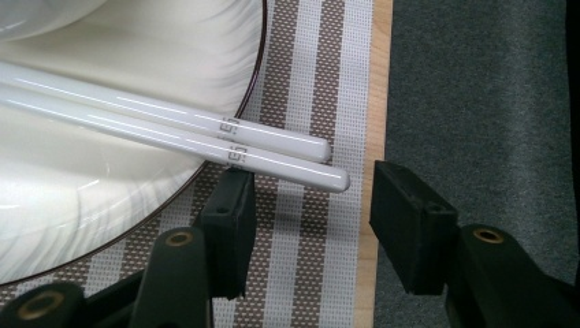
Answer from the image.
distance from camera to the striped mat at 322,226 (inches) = 5.0
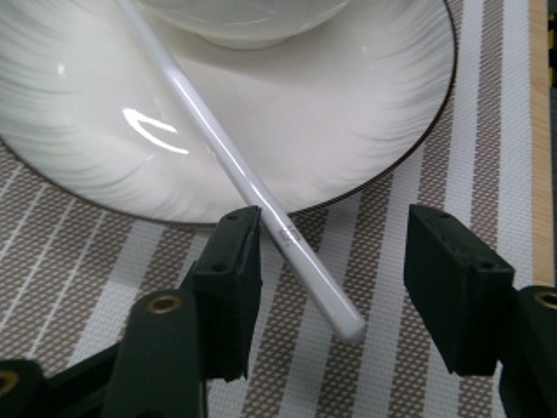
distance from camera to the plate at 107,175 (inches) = 5.3
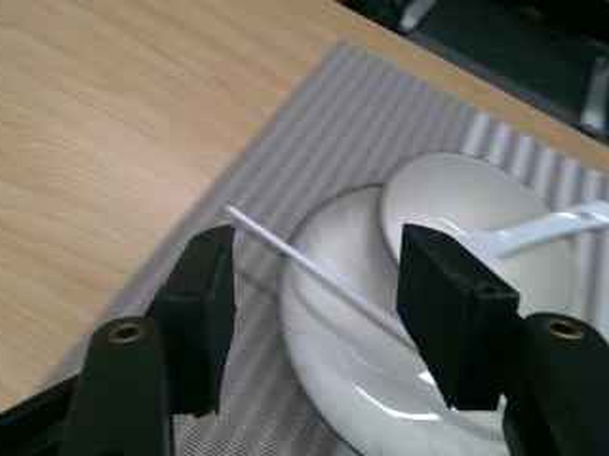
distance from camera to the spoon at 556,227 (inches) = 9.5
